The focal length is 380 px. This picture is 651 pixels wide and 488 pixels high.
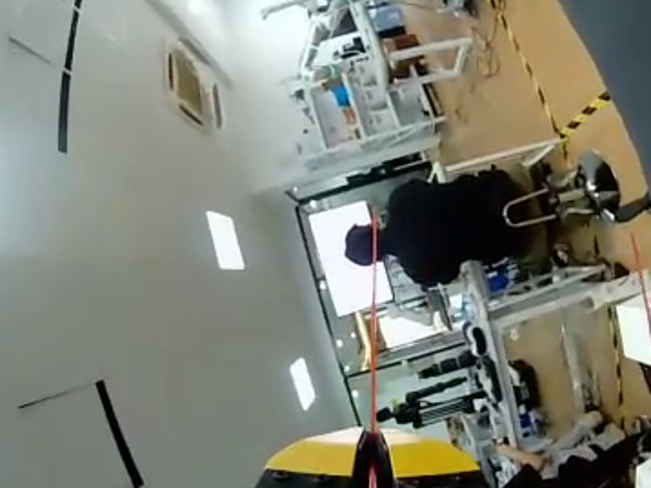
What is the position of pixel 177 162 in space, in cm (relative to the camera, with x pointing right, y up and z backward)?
(-133.5, 72.6, -320.7)

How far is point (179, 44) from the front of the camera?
3.666 metres

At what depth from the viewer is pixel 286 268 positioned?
5.602m

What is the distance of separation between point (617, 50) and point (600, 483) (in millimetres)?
1812

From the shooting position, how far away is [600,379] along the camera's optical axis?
182.5 cm

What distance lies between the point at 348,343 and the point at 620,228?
17.002 ft

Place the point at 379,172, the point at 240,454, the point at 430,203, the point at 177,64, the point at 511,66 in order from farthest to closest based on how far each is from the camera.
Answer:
the point at 379,172 → the point at 177,64 → the point at 240,454 → the point at 511,66 → the point at 430,203

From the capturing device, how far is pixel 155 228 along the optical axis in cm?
264.0

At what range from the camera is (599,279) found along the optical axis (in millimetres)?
1696

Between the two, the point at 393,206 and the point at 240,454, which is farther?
the point at 240,454

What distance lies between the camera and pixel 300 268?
6171 mm

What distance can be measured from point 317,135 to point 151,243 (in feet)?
8.889

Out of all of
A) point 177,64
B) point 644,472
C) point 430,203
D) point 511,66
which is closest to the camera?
point 644,472

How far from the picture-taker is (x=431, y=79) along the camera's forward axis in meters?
3.022

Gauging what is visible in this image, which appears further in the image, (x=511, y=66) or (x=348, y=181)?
(x=348, y=181)

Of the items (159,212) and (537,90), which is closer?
(537,90)

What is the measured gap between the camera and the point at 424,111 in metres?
4.361

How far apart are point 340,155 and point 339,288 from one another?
113.36 inches

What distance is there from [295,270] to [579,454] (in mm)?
4989

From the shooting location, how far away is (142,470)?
1.647 m

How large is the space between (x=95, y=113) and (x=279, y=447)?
331.0 centimetres

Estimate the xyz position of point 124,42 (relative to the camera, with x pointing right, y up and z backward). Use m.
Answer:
(-1.730, 1.680, -2.577)

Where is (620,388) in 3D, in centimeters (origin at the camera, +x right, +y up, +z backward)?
(166.1, -81.6, -158.6)
